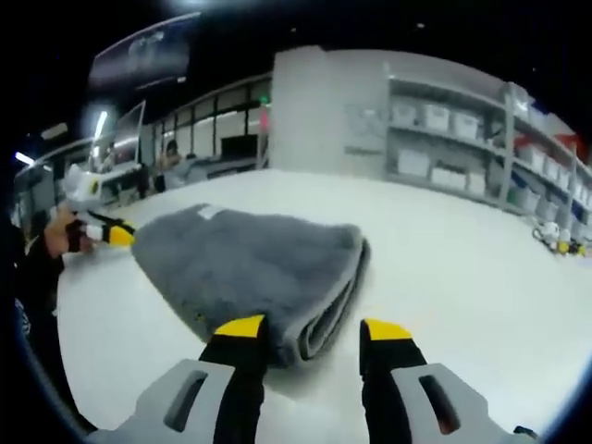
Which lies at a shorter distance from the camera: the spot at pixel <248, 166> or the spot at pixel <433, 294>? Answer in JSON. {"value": "spot at pixel <433, 294>"}
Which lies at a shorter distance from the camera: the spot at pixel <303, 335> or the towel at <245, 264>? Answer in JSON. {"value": "spot at pixel <303, 335>"}
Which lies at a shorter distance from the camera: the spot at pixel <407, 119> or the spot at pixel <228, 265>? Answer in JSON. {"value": "spot at pixel <228, 265>"}
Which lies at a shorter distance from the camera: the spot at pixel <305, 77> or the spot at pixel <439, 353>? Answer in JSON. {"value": "spot at pixel <439, 353>"}
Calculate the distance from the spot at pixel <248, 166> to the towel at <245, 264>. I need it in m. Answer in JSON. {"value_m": 2.741}
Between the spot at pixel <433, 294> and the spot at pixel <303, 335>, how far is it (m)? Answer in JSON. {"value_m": 0.165}
